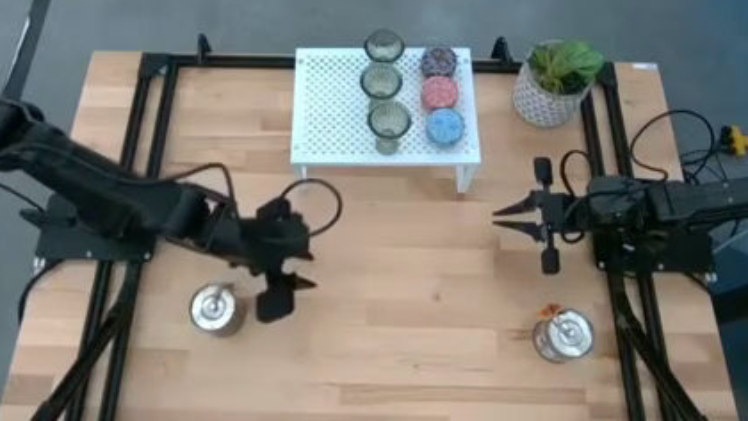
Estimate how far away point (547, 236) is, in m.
0.909
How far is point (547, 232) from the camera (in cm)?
91.1
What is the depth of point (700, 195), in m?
0.849
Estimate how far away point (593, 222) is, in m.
0.885
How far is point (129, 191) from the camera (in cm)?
70.6
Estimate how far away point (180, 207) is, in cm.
72.3
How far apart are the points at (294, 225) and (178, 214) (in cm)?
16.1
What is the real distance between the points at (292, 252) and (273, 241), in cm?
7.2
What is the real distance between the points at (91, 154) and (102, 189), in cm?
4.6
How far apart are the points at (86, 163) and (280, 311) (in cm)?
31.6
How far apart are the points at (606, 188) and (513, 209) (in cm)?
16.6
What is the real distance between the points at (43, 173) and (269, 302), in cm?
35.7
